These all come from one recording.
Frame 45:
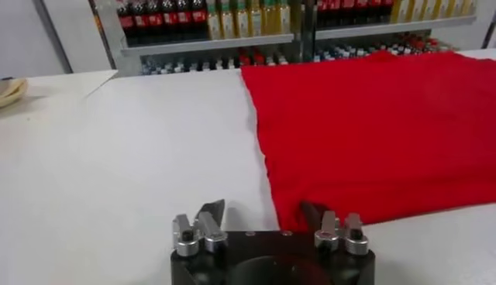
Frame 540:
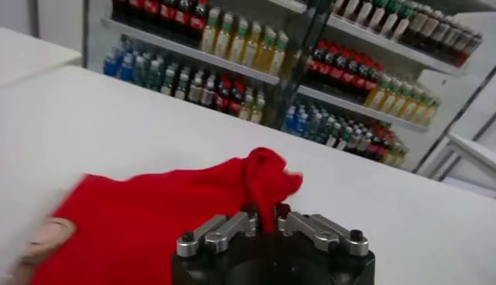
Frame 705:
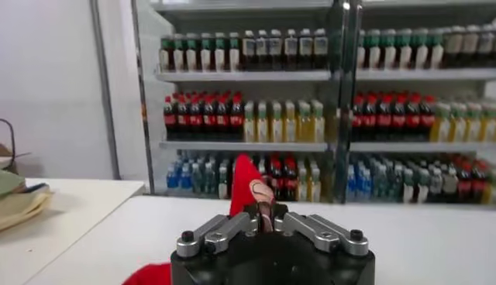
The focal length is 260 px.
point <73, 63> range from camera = 1911 millimetres
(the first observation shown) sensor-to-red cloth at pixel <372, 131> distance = 350 millimetres
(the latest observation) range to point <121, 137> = 2053 millimetres
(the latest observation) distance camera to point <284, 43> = 1238 millimetres
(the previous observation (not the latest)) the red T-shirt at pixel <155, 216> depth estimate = 283 millimetres
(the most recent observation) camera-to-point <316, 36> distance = 1234 millimetres
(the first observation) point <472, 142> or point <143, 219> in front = point <143, 219>
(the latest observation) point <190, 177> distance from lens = 1406 millimetres
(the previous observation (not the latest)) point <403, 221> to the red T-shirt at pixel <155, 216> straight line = 436 millimetres
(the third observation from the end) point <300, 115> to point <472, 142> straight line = 219 millimetres
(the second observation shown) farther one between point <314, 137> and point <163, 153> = point <314, 137>
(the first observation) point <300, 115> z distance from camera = 399 millimetres
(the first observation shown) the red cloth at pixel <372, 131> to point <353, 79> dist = 188 millimetres
